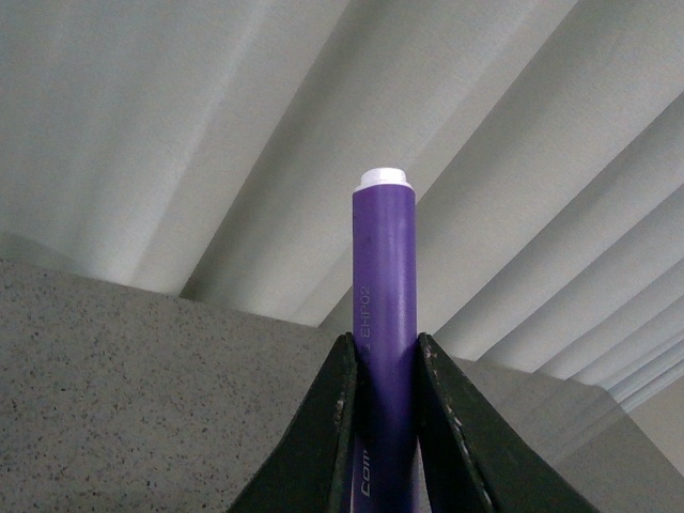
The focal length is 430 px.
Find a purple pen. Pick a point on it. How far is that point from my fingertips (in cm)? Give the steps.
Where the fingertips would meet: pixel (379, 352), depth ~ 10.2 cm
Purple pen: pixel (386, 331), depth ~ 8.8 cm
Ahead = object depth - fingertip depth = 8.8 - 10.2 = -1.4 cm
Right of the fingertips ~ 0.0 cm
Down from the fingertips ~ -0.7 cm
Total distance = sqrt(ahead**2 + right**2 + down**2) = sqrt((-1.4)**2 + 0.0**2 + (-0.7)**2) = 1.6 cm
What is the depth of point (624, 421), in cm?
78.0
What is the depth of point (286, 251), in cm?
39.1
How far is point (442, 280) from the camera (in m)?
0.47
